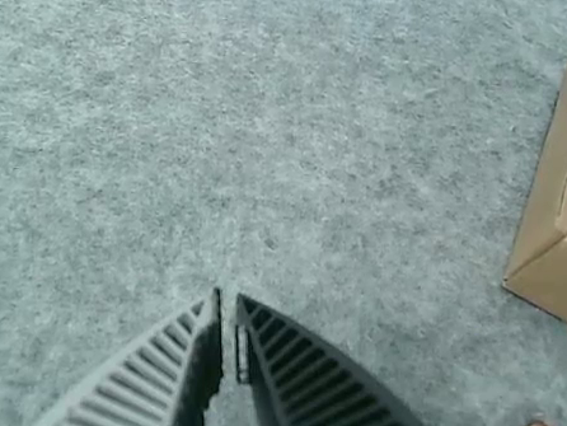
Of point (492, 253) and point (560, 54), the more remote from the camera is point (560, 54).
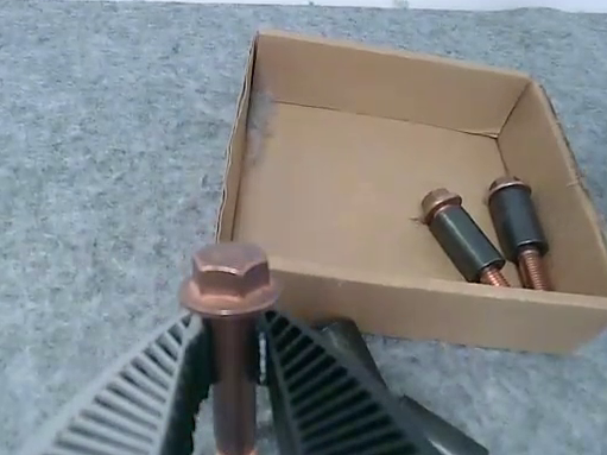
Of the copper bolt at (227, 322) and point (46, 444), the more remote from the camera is the copper bolt at (227, 322).
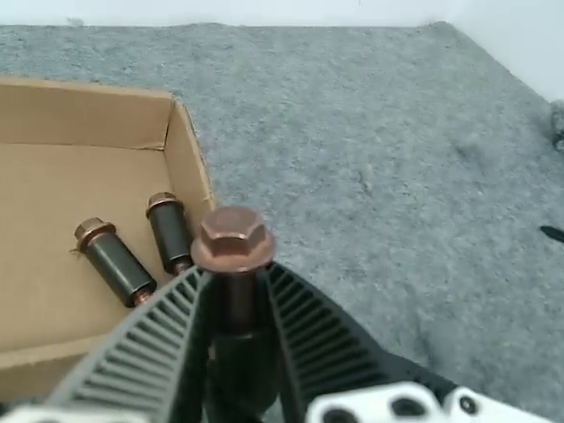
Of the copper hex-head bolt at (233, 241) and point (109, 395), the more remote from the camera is the copper hex-head bolt at (233, 241).
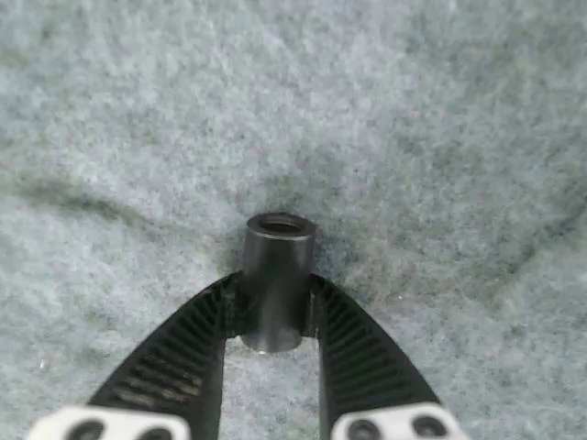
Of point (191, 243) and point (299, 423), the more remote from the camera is point (299, 423).
